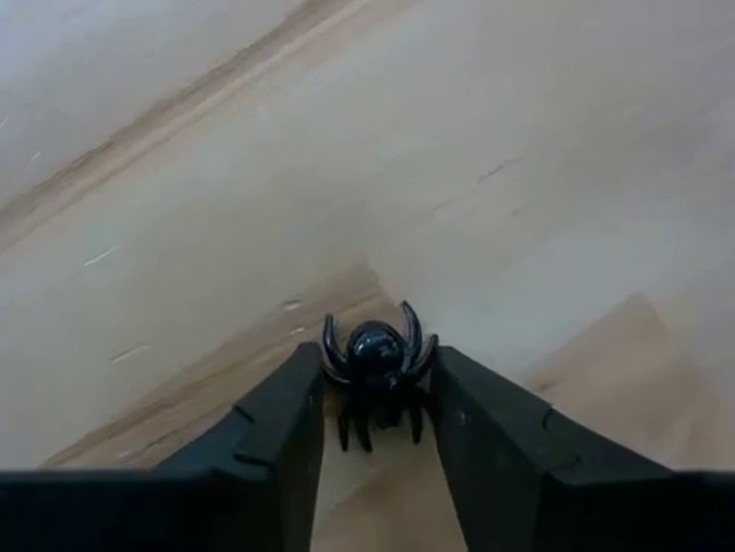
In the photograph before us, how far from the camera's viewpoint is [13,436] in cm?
10.5

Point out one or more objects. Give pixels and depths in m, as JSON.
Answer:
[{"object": "black spider trinket", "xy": [374, 368], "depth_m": 0.107}]

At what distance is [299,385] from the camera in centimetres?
8.3

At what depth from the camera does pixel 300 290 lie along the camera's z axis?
0.370ft

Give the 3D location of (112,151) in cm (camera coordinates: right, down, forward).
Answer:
(-6.1, -3.0, 11.4)

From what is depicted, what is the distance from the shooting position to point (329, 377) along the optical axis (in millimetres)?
108

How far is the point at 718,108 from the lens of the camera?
0.123 m

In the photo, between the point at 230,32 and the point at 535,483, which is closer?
the point at 535,483

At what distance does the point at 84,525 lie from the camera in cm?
3.4

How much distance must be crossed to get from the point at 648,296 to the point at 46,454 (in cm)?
14.1

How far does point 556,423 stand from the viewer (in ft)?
0.236

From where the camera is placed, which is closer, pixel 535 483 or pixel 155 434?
pixel 535 483

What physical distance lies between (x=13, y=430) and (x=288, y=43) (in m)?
0.110

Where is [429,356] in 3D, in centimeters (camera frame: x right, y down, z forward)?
(1.3, 1.8, 10.9)

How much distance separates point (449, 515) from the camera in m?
0.109

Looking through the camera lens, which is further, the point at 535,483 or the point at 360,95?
the point at 360,95

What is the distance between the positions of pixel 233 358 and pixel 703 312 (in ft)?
0.352

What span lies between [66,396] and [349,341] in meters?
0.066
